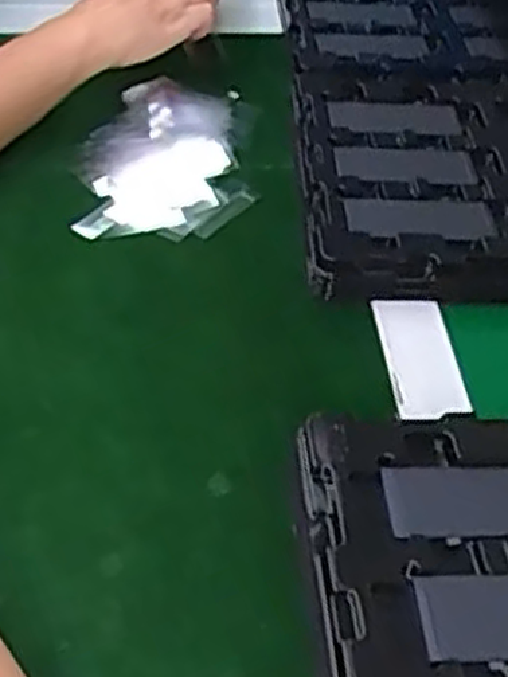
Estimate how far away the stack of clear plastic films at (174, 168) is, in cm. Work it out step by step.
Opposite edges: (77, 161), (237, 160)
True size ≈ 11.8 cm
Apparent size = √((237 - 77)² + (161 - 160)²) = 160 px
Focal length ≈ 970 px
Depth = focal length · true size / apparent size = 970 · 11.8 / 160 = 71.5 cm
